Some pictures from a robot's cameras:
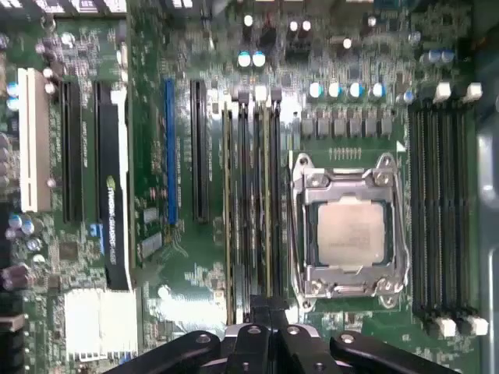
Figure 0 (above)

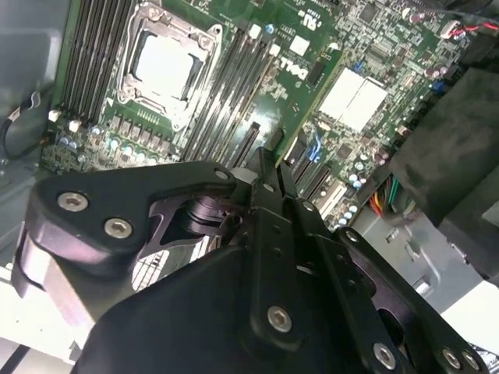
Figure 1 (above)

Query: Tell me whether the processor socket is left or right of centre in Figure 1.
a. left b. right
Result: a
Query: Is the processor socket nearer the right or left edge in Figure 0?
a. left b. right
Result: b
